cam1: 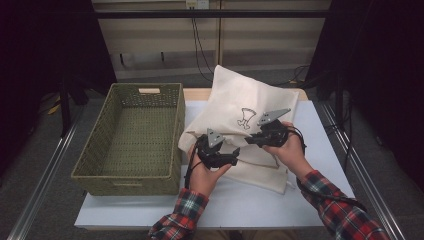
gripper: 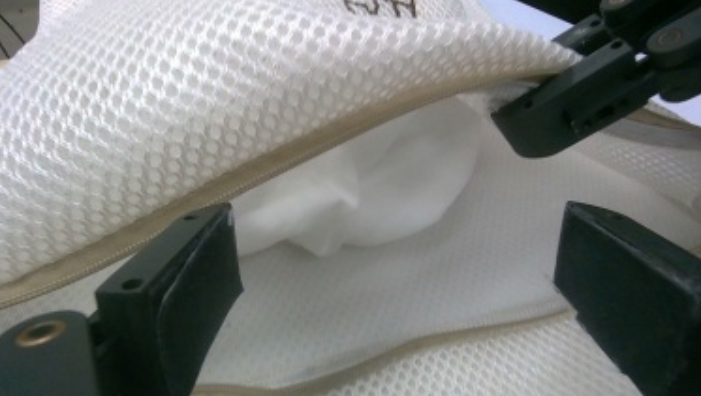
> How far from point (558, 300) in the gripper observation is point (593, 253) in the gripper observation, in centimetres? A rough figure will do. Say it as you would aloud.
ten centimetres
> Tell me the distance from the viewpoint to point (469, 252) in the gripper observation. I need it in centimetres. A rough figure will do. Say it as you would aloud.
nineteen centimetres
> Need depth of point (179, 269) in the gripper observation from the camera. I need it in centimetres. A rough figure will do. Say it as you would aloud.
seven centimetres
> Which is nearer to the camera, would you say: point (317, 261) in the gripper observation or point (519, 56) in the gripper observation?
point (519, 56) in the gripper observation
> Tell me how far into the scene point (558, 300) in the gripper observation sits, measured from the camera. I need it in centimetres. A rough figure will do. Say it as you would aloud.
seventeen centimetres
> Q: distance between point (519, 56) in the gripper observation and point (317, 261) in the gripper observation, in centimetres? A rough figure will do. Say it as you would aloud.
eleven centimetres
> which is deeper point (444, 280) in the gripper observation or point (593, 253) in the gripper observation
point (444, 280) in the gripper observation
